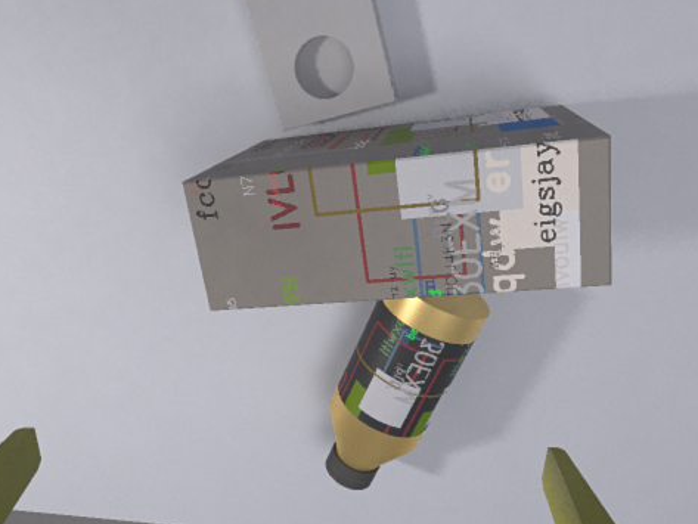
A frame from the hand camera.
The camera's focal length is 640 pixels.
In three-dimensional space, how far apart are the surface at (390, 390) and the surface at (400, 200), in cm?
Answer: 12.7
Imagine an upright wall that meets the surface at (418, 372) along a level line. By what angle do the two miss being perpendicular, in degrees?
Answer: 11
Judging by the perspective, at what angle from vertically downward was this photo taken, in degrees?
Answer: 21
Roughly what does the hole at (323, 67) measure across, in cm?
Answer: 3.0
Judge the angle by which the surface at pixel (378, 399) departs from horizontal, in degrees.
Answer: 15
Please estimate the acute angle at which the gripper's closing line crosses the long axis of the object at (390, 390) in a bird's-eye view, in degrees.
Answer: 69
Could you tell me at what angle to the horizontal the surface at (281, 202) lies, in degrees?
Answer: 0
